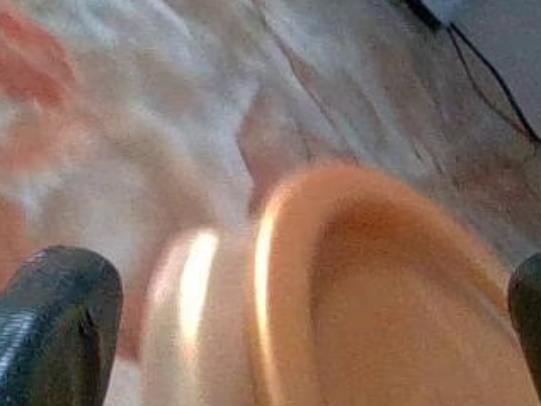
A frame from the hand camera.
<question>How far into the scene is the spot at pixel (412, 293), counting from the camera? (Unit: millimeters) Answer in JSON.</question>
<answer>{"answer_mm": 167}</answer>
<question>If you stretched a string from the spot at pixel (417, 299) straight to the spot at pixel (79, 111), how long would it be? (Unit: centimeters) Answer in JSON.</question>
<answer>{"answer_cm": 10.7}</answer>
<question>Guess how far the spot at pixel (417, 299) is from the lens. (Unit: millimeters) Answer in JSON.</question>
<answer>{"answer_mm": 168}</answer>
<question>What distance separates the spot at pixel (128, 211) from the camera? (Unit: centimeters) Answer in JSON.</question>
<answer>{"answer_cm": 18.6}</answer>
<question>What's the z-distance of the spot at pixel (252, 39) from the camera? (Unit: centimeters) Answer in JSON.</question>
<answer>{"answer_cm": 32.3}</answer>
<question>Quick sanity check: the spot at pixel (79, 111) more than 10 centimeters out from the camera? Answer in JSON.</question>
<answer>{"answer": true}</answer>
